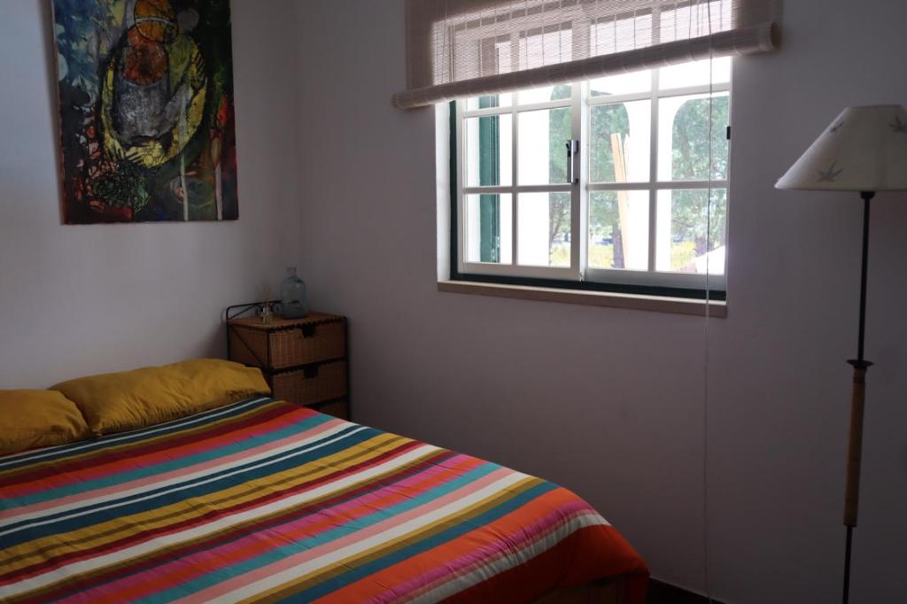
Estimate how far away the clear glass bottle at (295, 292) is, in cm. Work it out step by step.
Endpoints: (294, 267), (294, 318)
Actual size ≈ 23.9 cm
Size in pixels = 318 - 267 = 51 px
Focal length ≈ 780 px
Distance = focal length · actual size / size in pixels = 780 · 23.9 / 51 = 365.5 cm
